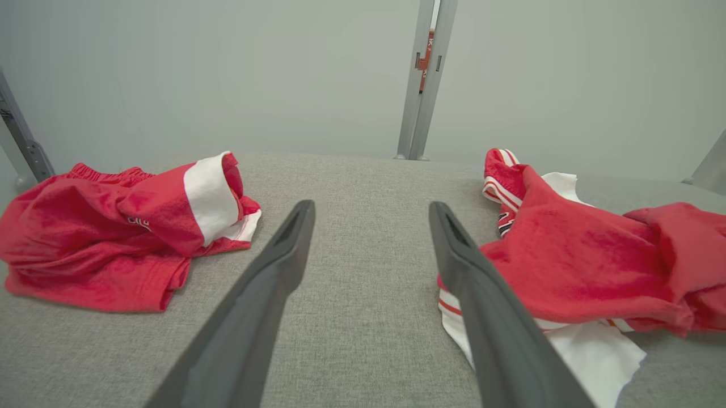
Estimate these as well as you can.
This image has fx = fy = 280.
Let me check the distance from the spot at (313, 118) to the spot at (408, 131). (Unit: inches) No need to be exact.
10 inches
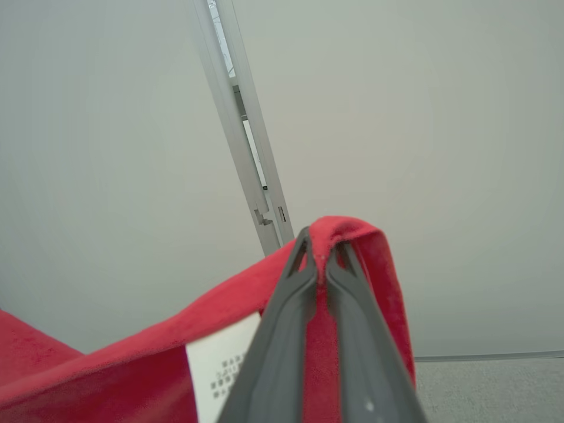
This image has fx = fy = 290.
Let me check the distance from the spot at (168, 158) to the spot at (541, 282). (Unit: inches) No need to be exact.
31 inches
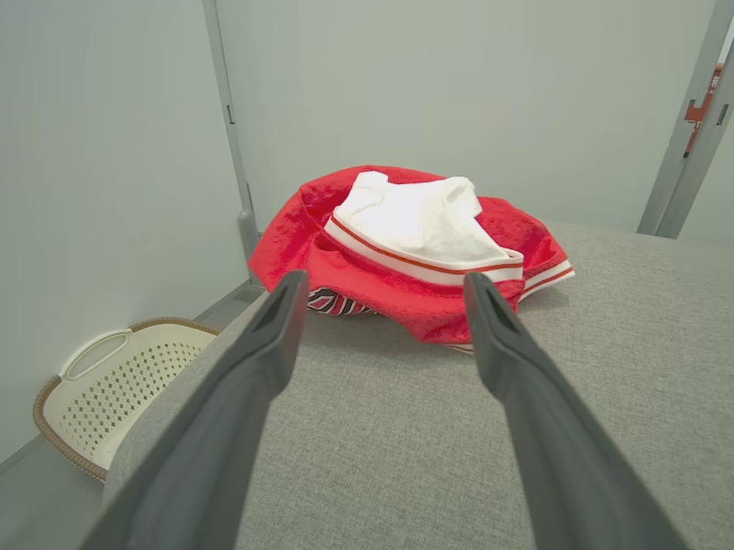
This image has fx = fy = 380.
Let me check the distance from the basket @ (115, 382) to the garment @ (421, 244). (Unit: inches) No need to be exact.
24 inches
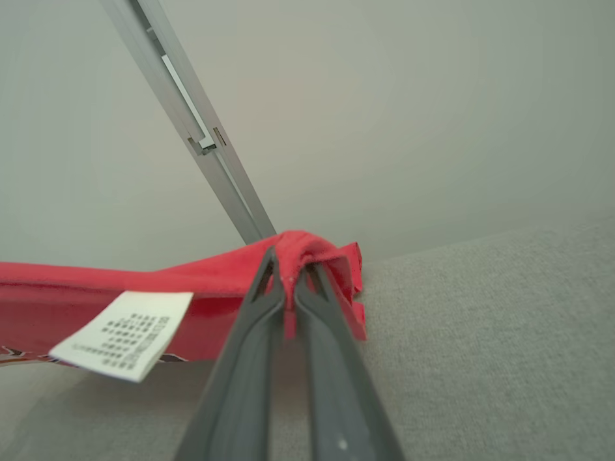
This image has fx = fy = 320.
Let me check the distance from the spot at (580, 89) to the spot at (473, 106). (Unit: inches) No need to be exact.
6 inches
